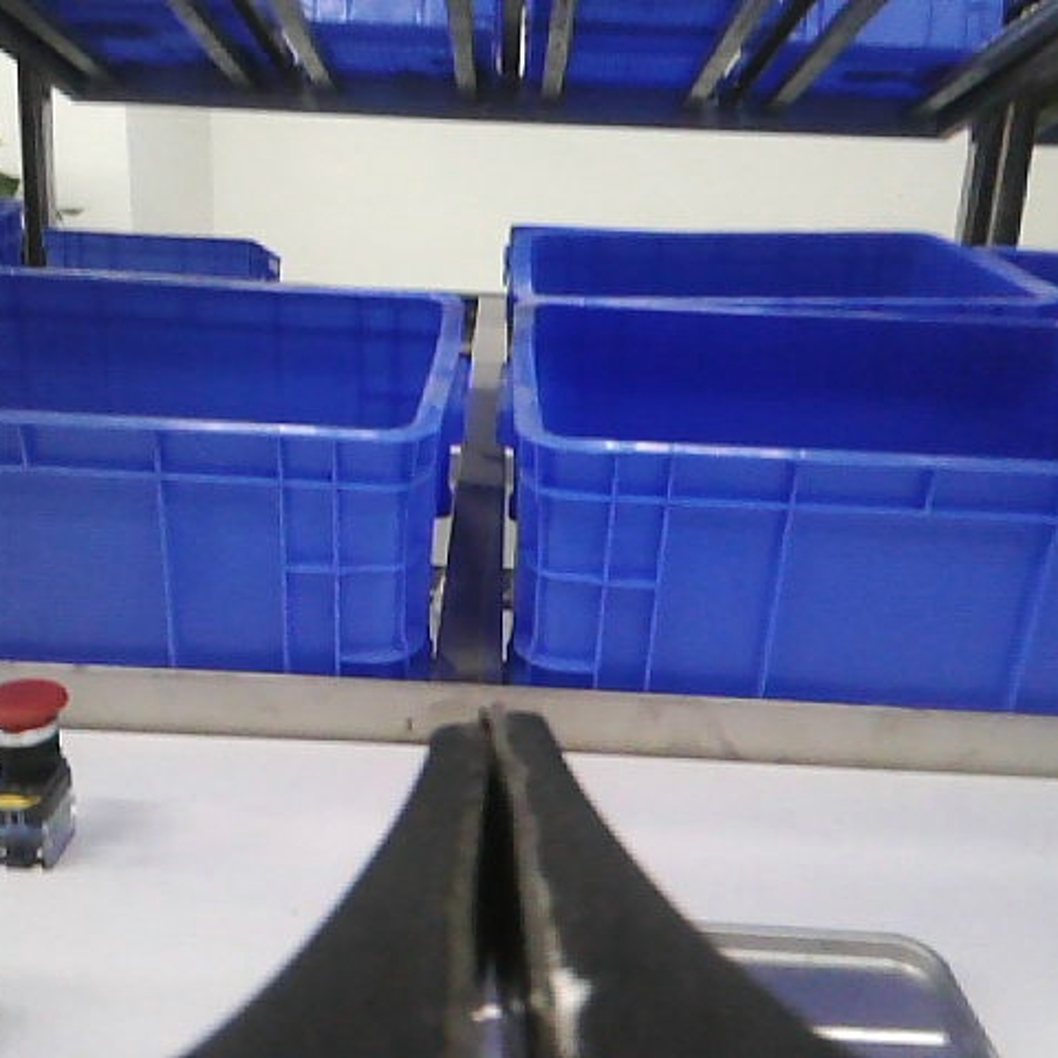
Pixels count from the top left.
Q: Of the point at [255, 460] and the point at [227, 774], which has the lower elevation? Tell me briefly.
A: It's the point at [227, 774].
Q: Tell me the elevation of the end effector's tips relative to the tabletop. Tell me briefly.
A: I'd estimate 0.229 meters.
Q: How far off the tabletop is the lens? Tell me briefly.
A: It's 0.291 meters up.
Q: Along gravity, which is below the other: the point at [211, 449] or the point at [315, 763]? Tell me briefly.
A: The point at [315, 763] is lower.
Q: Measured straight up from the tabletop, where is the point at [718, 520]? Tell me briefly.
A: Its height is 0.138 meters.
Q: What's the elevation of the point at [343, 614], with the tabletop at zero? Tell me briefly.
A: It's 0.072 meters up.
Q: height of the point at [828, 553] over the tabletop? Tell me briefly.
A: It's 0.122 meters up.
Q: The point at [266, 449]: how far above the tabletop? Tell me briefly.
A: Its height is 0.166 meters.
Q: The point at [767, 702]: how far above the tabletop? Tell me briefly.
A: Its height is 0.034 meters.
